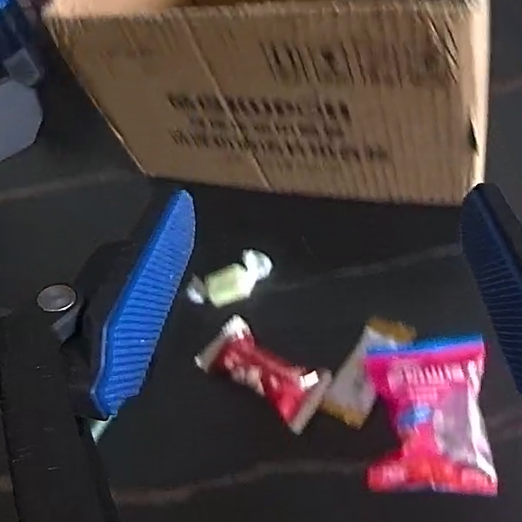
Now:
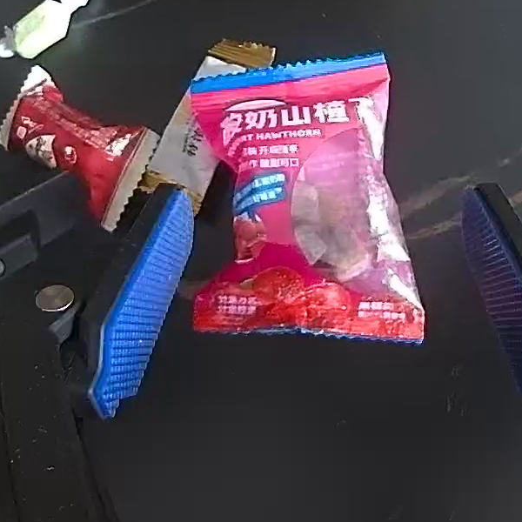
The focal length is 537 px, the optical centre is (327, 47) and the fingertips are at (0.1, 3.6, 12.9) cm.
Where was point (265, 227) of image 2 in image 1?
[419, 435]
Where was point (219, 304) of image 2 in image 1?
[384, 474]
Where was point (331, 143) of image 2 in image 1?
[452, 386]
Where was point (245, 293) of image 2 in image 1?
[400, 468]
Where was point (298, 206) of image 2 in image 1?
[435, 423]
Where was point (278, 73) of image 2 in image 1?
[421, 346]
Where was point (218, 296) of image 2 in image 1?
[384, 469]
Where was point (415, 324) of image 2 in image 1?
[492, 485]
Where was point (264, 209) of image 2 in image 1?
[419, 425]
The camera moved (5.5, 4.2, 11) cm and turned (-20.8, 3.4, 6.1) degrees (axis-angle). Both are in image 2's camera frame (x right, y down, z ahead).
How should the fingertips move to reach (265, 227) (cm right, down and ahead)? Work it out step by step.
Match in image 1: (419, 435)
Lens distortion: too large to triangulate
Estimated depth ~ 12.5 cm
Right of the camera ~ -1.5 cm
Down from the camera ~ 4.4 cm
Offset = (right, down, depth) - fingertips = (-1.5, 4.4, 12.5) - (0.1, 3.6, 12.9) = (-1.6, 0.8, -0.4) cm
Between the fingers? yes
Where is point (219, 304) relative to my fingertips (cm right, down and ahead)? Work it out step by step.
Match in image 1: (384, 474)
Lens distortion: too large to triangulate
Estimated depth ~ 12.2 cm
Right of the camera ~ -2.7 cm
Down from the camera ~ 6.5 cm
Offset = (right, down, depth) - fingertips = (-2.7, 6.5, 12.2) - (0.1, 3.6, 12.9) = (-2.8, 2.9, -0.7) cm
Between the fingers? no
